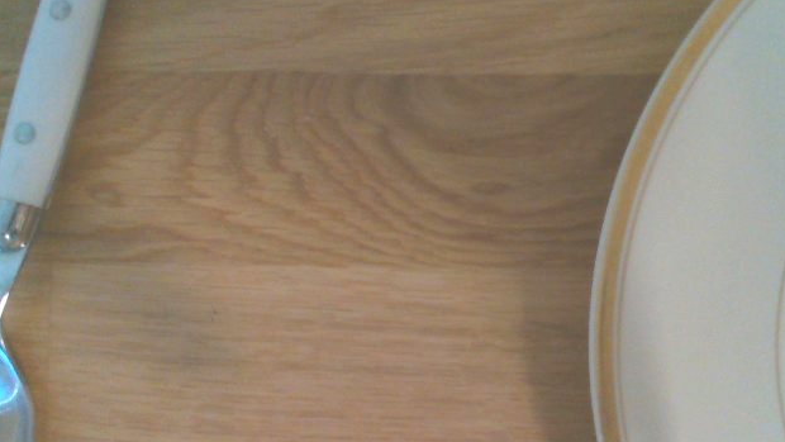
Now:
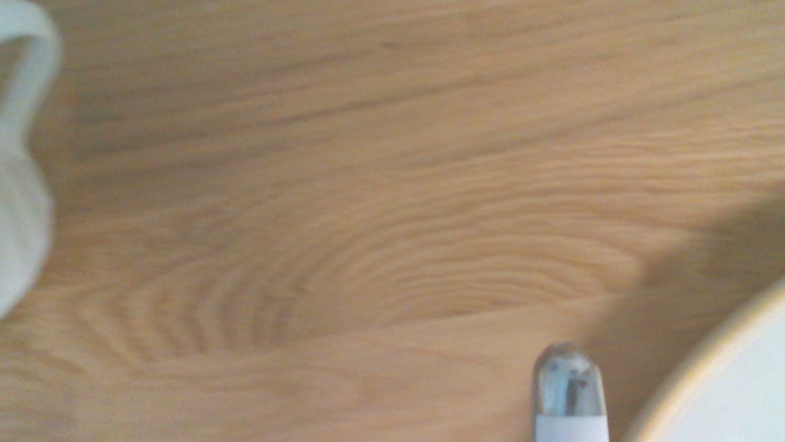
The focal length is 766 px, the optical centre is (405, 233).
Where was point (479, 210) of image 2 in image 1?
out of view
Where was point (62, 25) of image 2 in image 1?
out of view
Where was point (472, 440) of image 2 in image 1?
[528, 32]
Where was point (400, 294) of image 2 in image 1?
out of view
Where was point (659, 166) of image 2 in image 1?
out of view
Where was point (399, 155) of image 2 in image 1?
out of view
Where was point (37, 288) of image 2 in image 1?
out of view
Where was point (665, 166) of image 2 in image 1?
out of view
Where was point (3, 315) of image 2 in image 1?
out of view
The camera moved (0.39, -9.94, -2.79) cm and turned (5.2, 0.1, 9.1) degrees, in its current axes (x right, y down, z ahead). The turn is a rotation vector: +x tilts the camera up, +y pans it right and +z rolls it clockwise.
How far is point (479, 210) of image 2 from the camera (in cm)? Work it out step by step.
Match in image 1: out of view, so can't triangulate
Depth by eye ~ 24.8 cm
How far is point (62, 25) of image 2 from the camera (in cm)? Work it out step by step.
Match in image 1: out of view, so can't triangulate
Depth by eye ~ 26.5 cm
